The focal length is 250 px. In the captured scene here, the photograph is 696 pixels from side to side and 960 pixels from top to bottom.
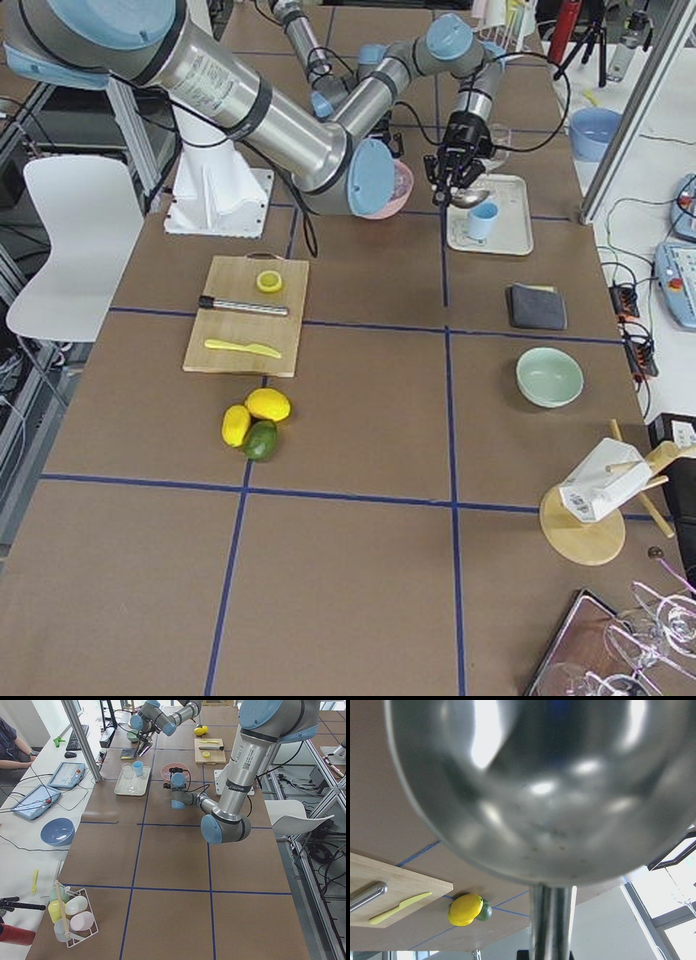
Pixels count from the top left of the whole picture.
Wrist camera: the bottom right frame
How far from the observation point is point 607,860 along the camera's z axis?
0.10 m

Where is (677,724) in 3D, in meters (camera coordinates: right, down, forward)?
(0.068, -0.046, 0.110)

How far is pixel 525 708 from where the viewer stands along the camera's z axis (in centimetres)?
11.3

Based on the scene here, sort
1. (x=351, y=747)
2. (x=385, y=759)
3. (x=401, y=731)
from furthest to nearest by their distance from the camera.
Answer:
(x=385, y=759), (x=351, y=747), (x=401, y=731)

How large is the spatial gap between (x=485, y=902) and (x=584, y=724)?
658 millimetres

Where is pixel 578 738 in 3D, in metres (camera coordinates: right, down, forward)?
(0.026, -0.042, 0.116)

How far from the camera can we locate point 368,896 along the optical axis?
460 mm

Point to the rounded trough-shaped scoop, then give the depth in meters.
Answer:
(550, 791), 0.119 meters

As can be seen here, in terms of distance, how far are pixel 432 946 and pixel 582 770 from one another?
3.453 ft

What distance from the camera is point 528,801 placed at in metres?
0.12

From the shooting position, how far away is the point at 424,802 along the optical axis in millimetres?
110

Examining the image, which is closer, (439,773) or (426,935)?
(439,773)

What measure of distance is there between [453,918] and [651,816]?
629 millimetres

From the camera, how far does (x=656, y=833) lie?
0.11 m

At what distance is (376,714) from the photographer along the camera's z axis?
0.25 m

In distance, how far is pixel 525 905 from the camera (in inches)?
34.95

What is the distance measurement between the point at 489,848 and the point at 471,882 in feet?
1.76

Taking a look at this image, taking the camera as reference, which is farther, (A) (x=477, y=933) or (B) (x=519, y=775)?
(A) (x=477, y=933)
